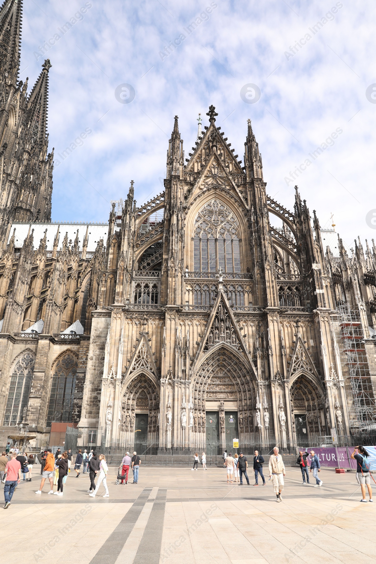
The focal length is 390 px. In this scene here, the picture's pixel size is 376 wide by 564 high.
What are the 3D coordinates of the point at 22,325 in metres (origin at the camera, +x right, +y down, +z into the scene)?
(-16.50, 4.35, 39.16)

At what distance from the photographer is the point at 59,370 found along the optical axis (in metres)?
35.9

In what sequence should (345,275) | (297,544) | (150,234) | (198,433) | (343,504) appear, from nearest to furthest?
1. (297,544)
2. (343,504)
3. (198,433)
4. (150,234)
5. (345,275)

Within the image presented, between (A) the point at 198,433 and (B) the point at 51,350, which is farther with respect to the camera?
(B) the point at 51,350

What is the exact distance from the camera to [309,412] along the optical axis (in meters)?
28.2

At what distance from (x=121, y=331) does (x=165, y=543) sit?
22.4 metres

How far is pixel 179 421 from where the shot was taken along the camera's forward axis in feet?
85.2

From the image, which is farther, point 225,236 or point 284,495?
point 225,236

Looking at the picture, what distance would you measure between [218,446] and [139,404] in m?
6.20

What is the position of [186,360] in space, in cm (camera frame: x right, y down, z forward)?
(-11, 552, 2756)

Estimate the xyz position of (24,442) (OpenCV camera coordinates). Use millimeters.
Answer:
(-11953, 11695, 28656)

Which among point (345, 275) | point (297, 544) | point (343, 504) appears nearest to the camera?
point (297, 544)

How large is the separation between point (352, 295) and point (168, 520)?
113 feet

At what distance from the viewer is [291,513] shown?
8680mm

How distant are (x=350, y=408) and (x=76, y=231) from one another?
38.1 metres

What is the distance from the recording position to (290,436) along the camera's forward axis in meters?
25.7

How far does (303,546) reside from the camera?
6.13 m

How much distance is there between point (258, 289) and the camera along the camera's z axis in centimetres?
3075

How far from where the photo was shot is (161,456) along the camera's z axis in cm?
2461

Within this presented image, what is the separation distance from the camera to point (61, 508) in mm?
9539

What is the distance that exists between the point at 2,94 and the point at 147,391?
51.7m

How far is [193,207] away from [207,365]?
46.2ft

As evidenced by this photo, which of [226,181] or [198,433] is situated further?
[226,181]
